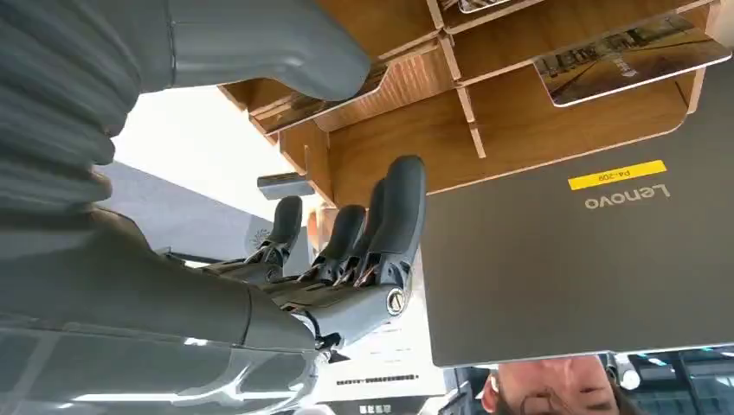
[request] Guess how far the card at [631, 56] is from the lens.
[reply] approx. 5.5 inches
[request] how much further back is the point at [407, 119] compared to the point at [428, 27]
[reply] approx. 3.2 inches
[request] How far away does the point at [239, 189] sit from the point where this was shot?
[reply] approx. 20.6 inches
